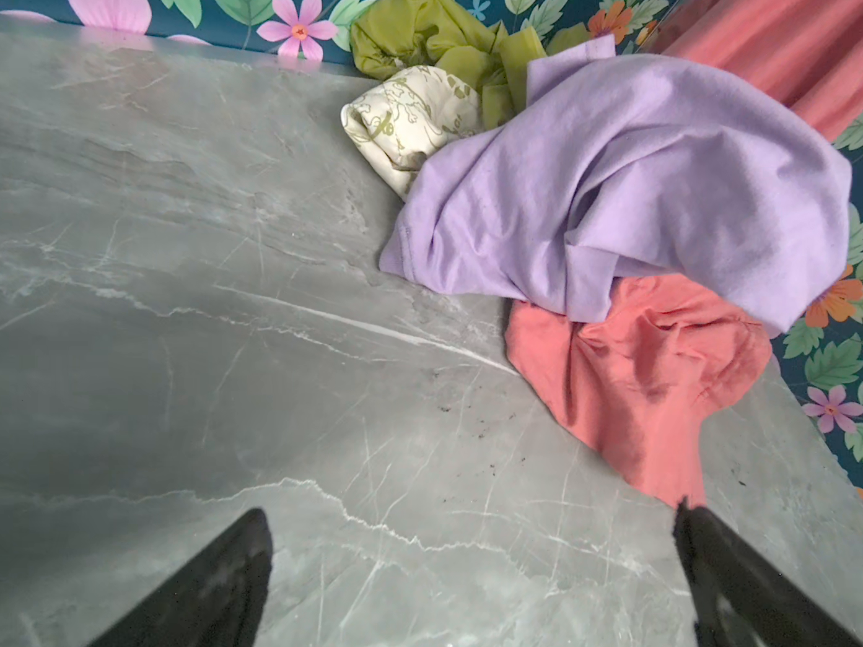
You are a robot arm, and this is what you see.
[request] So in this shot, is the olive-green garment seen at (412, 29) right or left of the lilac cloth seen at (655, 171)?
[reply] left
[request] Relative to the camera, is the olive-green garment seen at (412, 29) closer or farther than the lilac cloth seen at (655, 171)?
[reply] farther
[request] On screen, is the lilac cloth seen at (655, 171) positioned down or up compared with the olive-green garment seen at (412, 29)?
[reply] down
